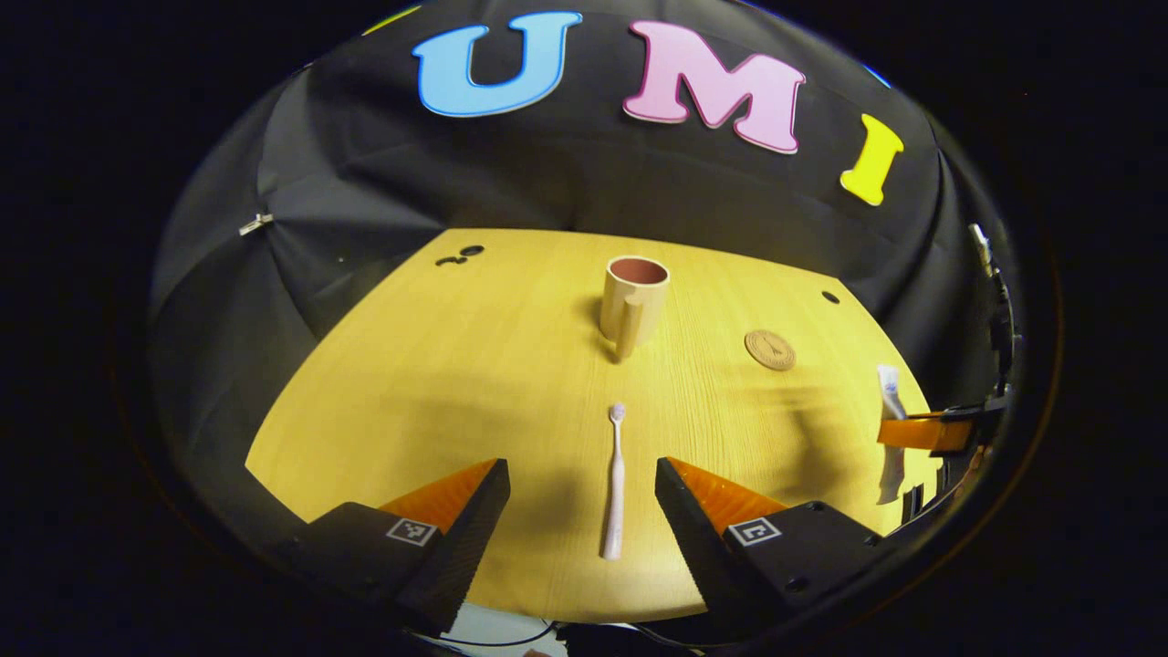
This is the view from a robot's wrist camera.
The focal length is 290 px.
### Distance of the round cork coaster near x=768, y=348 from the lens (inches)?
14.7in.

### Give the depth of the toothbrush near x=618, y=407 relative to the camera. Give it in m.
0.291m or so.

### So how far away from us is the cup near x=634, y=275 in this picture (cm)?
It's 37.6cm away.

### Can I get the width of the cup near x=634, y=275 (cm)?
About 7.3cm.

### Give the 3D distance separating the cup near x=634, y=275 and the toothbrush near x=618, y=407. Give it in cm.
About 19.7cm, straight-line.

